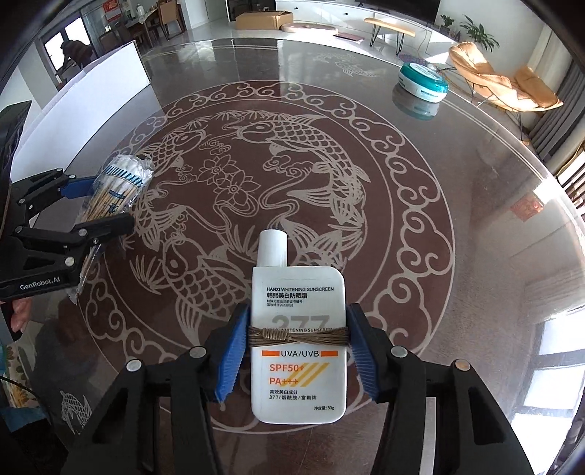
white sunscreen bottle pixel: [298, 318]
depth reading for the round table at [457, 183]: 167 millimeters.
